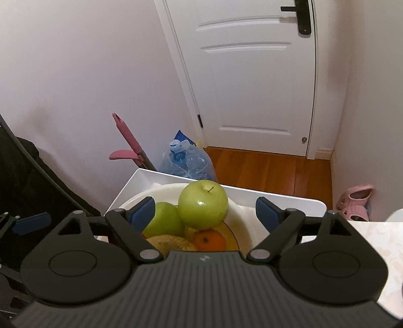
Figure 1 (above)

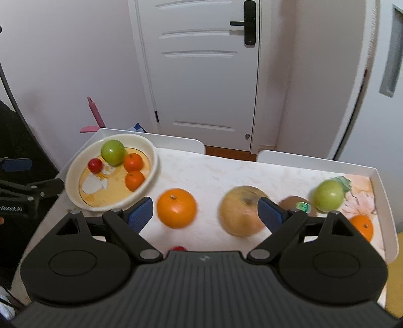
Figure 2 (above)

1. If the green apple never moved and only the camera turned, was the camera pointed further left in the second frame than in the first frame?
No.
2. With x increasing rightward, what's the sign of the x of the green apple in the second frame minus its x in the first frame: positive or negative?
Negative.
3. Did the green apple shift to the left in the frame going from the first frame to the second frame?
Yes.
